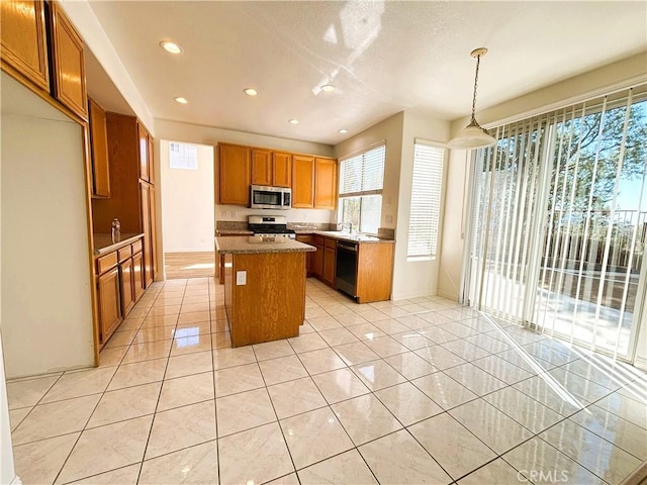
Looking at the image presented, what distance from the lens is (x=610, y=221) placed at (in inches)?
93.3

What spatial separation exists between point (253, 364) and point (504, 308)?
3014 millimetres

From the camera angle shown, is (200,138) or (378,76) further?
(200,138)

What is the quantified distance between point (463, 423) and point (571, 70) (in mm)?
3200

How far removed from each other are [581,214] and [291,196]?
13.1ft

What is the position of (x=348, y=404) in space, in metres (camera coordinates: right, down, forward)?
(0.16, 1.07, 1.74)

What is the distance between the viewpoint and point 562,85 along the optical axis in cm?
266

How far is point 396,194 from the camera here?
3.74 metres

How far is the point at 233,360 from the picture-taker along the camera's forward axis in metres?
2.23

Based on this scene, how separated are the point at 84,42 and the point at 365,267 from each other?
135 inches

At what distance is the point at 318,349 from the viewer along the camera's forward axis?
2449 millimetres

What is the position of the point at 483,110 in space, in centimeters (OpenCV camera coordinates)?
(208, -172, 343)

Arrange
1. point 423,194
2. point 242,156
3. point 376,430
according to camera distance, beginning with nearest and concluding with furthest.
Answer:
point 376,430 → point 423,194 → point 242,156

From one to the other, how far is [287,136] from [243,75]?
2.32 m

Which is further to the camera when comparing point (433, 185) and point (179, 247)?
point (179, 247)

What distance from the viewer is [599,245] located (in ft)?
7.99

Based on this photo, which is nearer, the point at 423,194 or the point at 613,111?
the point at 613,111

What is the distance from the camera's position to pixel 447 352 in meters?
2.47

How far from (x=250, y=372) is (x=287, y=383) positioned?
33 cm

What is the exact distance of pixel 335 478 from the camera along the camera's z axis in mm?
1259

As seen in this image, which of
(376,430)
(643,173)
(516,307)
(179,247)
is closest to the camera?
(376,430)

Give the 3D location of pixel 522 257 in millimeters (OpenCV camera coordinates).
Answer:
(2270, 167, 3016)

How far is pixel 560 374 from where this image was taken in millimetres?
2166
